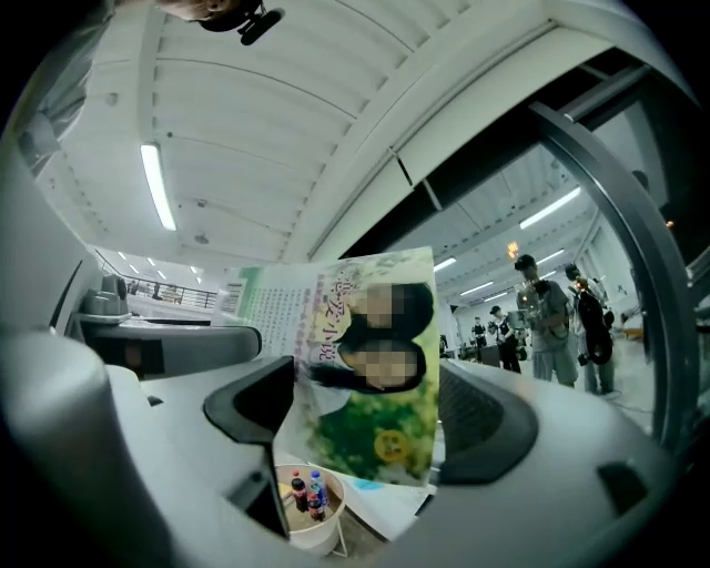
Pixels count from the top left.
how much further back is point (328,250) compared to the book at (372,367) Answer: 168 centimeters
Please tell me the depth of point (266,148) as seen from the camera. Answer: 116 centimeters
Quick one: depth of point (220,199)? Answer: 149 centimeters
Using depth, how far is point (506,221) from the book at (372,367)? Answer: 348 centimeters
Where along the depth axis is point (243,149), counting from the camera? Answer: 110 centimeters
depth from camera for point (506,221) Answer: 225 centimeters
